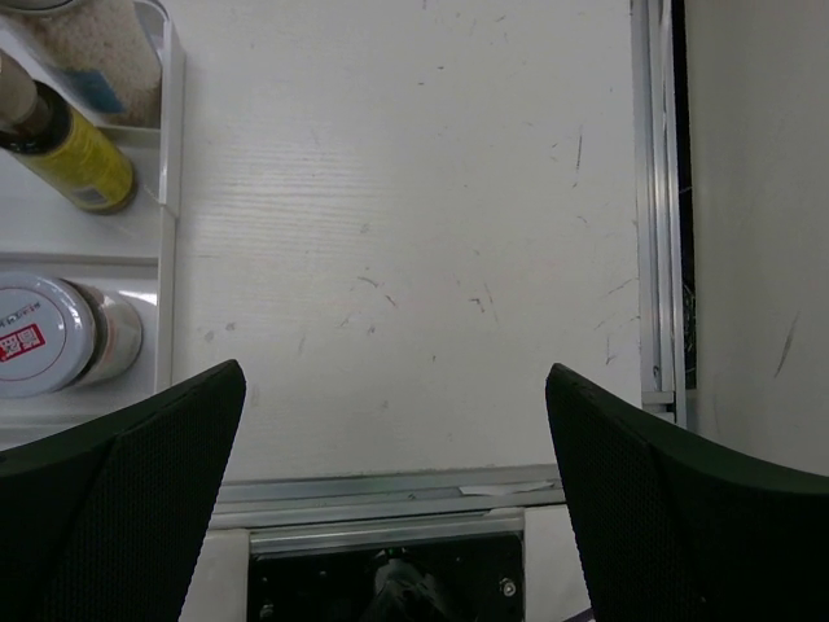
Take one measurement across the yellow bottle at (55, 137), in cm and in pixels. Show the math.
Real span ~ 3.7 cm
Endpoints: (31, 169), (77, 111)
Span in pixels = sqrt((77 - 31)**2 + (169 - 111)**2) = 74 px
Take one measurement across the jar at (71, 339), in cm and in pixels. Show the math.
Real span ~ 5.1 cm
Endpoints: (71, 283), (71, 385)
Span in pixels = 385 - 283 = 102 px
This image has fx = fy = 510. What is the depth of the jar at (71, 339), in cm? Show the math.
Depth = focal length * real span / span in pixels = 510 * 5.1 / 102 = 25.5 cm
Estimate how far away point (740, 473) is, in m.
0.072
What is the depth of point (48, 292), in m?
0.243
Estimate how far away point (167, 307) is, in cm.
33.5
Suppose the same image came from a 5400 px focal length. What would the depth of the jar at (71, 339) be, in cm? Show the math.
Depth = focal length * real span / span in pixels = 5400 * 5.1 / 102 = 270.0 cm
